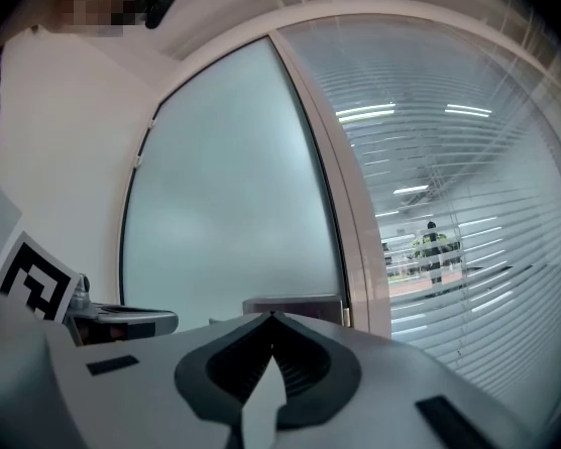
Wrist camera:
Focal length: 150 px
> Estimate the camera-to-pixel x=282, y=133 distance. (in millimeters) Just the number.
320
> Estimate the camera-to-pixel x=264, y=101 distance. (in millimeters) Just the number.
371
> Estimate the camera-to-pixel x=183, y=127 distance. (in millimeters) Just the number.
522
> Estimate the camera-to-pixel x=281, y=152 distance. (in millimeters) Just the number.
308
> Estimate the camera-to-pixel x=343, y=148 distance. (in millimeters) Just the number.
242
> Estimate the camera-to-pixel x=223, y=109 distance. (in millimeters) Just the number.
437
